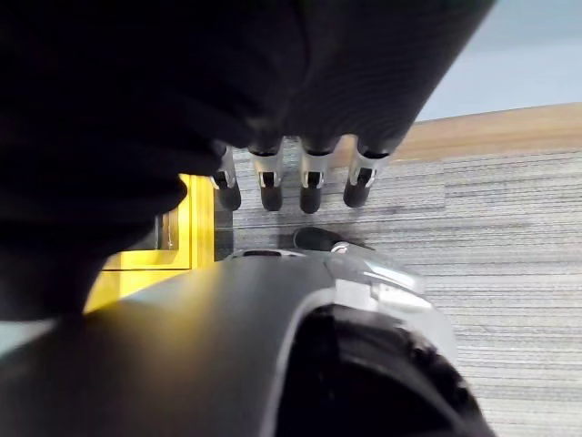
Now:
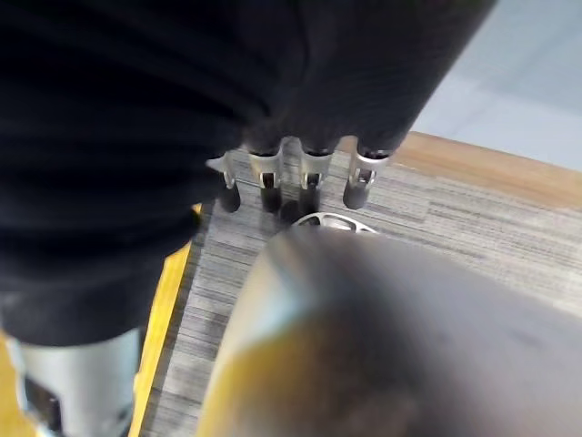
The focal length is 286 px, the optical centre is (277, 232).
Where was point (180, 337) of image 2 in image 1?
hidden
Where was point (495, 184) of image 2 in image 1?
[508, 145]
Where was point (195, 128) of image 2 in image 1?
on the gripper
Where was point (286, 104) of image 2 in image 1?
on the gripper
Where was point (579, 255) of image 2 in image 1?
out of view
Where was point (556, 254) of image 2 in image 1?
out of view
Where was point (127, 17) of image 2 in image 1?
out of view
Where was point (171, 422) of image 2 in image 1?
out of view
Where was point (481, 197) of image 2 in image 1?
[499, 162]
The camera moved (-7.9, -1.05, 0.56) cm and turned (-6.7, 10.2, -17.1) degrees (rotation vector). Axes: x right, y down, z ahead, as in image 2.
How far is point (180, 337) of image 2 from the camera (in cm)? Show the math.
Match in image 1: hidden, so can't triangulate
Depth by eye ≈ 58.9 cm
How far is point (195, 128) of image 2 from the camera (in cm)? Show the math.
Match in image 1: it moves with the camera, so can't triangulate
Depth by eye ≈ 6.1 cm
